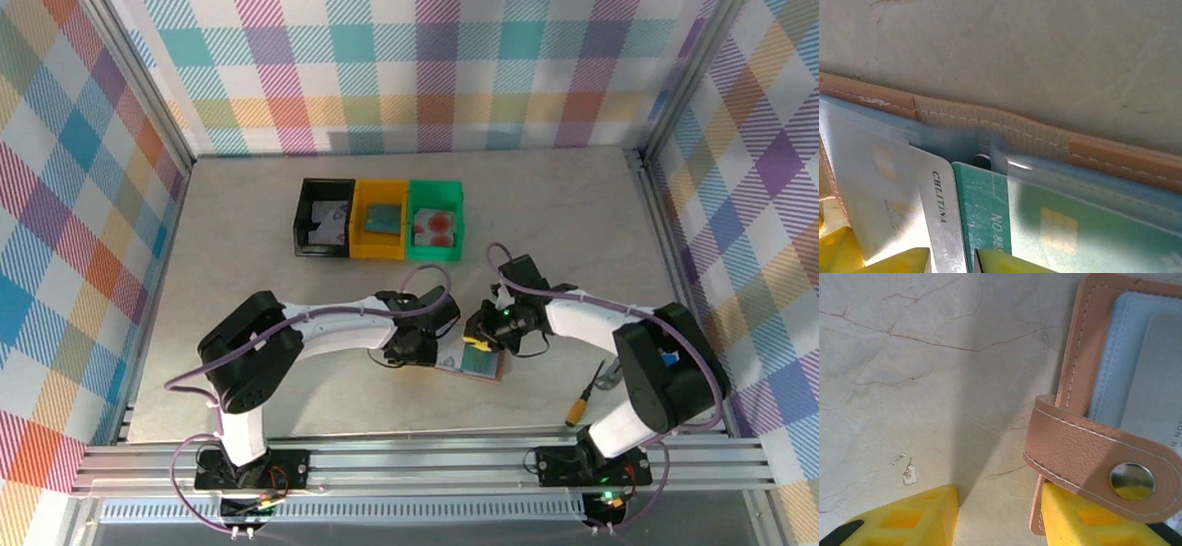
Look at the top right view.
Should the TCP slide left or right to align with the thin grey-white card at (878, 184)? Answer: Left.
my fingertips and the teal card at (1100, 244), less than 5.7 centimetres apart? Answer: Yes.
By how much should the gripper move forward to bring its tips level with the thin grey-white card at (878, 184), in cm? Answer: 3.0 centimetres.
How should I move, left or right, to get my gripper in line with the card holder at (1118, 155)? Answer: Right.
